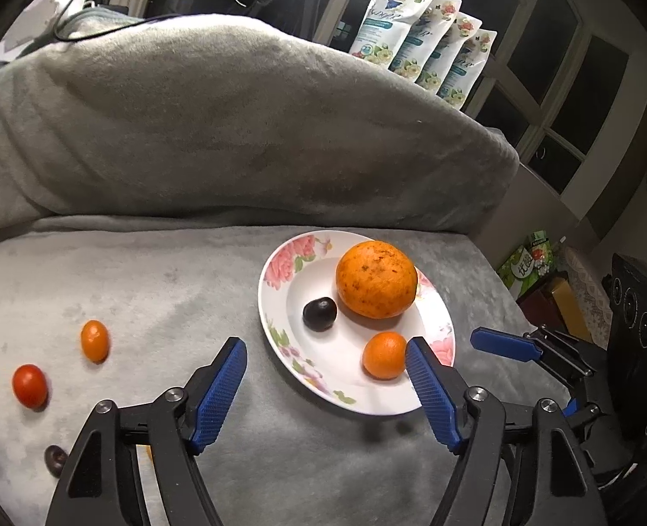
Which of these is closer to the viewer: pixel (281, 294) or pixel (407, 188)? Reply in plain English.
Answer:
Pixel (281, 294) is nearer.
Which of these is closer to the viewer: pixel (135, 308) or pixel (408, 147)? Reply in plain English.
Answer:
Pixel (135, 308) is nearer.
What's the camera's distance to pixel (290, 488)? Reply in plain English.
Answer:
The depth is 12 centimetres.
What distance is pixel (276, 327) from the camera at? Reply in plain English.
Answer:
17 centimetres, roughly.
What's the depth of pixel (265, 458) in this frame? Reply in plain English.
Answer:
The camera is 13 centimetres from pixel (265, 458).
